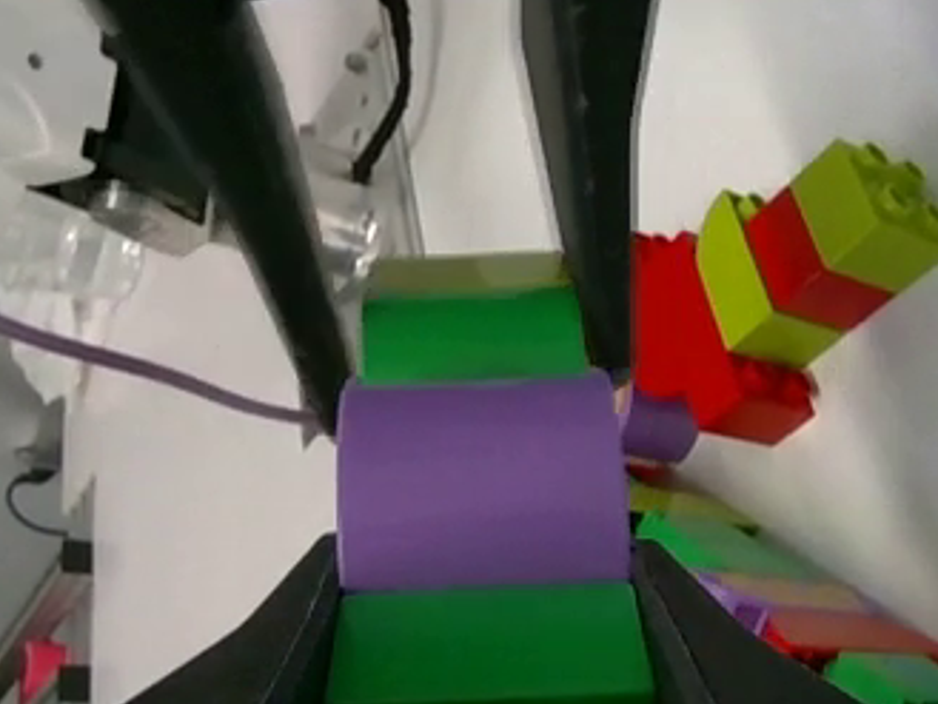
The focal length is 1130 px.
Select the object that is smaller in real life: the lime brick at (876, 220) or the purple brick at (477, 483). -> the purple brick
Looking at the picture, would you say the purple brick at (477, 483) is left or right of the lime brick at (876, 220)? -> left
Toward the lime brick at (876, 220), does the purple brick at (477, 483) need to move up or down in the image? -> up
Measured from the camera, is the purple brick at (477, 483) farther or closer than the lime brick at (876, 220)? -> closer
